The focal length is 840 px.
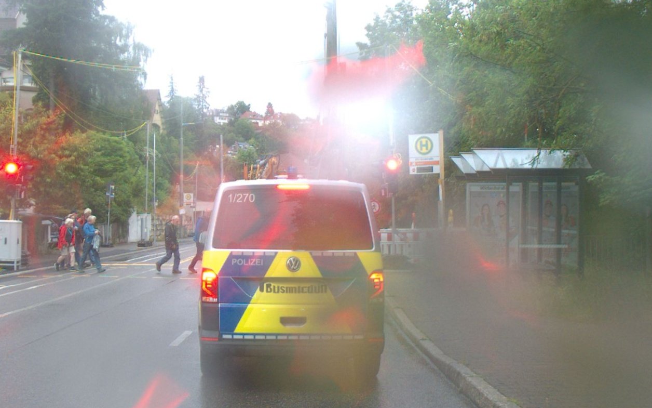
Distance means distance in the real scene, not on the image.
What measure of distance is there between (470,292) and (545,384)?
9.19 m

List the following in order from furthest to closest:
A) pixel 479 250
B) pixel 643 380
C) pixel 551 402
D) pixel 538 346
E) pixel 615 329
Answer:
pixel 479 250
pixel 615 329
pixel 538 346
pixel 643 380
pixel 551 402

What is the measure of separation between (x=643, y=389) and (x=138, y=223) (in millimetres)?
43750

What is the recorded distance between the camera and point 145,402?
722 cm

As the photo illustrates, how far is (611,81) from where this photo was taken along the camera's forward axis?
15012 millimetres

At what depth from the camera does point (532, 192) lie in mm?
19981

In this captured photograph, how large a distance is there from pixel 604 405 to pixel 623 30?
857cm

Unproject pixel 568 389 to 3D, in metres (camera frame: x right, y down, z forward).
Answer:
(2.07, 1.51, 7.29)

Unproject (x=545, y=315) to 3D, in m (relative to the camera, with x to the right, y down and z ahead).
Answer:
(3.39, 1.65, 13.14)

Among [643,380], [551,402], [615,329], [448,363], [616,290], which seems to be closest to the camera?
[551,402]

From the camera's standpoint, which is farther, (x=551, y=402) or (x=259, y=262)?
(x=259, y=262)

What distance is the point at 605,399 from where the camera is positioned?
690 cm

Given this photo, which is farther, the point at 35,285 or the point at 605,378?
the point at 35,285

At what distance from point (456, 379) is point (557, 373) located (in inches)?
38.7

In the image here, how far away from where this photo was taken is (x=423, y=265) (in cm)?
2463

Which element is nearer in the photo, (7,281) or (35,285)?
(35,285)

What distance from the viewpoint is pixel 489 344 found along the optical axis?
10258 millimetres

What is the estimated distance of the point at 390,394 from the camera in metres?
7.87

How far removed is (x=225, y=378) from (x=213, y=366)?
0.16 metres

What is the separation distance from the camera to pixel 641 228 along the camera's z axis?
21882mm

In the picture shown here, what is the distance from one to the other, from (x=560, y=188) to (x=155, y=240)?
100 feet

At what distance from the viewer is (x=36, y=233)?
3065 centimetres

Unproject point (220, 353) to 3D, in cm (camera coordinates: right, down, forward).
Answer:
(-98, 132, 770)
